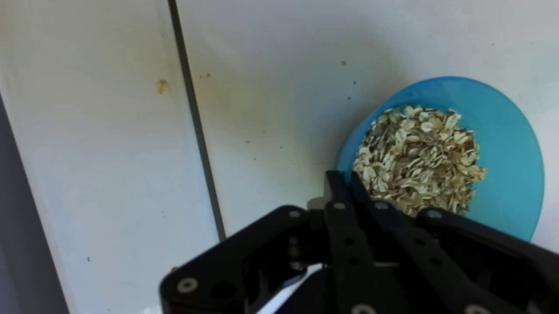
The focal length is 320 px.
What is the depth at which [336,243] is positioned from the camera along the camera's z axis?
0.316 feet

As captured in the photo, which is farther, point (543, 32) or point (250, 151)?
point (543, 32)

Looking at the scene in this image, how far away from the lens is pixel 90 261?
163mm

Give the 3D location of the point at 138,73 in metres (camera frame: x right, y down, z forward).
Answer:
(-0.073, -0.043, 0.163)

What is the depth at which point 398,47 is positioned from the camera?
0.667ft

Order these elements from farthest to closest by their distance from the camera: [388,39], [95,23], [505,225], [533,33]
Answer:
[533,33] > [388,39] > [505,225] > [95,23]

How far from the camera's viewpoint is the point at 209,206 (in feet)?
0.585

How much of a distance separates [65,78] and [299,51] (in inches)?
4.73

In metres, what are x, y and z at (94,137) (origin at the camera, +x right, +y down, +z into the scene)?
(-0.093, -0.010, 0.159)

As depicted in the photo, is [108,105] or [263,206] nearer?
[108,105]

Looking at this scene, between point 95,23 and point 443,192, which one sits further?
point 443,192

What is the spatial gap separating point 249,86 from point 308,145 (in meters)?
0.049

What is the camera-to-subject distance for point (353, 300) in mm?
72

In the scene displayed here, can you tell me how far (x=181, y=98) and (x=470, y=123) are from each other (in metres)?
0.162

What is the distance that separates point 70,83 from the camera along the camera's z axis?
0.505ft

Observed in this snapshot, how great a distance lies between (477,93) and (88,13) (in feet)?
0.656

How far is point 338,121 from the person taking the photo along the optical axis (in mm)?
196

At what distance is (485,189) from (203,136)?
0.165m

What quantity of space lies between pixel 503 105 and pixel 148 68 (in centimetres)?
18.6

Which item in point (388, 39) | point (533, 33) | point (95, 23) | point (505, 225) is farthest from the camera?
point (533, 33)

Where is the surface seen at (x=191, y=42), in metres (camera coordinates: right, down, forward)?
(-0.048, -0.061, 0.169)

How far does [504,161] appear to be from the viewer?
0.180m

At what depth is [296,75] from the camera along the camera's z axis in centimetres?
18.6
